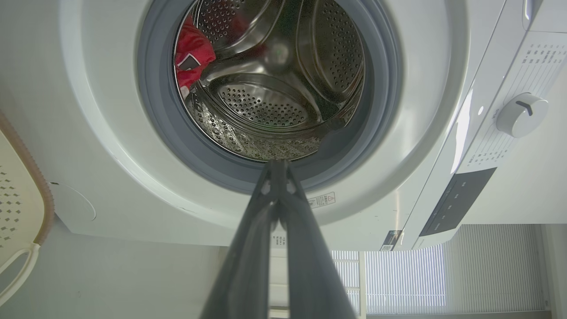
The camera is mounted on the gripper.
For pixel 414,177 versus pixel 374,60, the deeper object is pixel 414,177.
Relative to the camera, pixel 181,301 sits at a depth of 100.8 centimeters.
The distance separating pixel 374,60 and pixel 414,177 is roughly 18.7 centimeters.
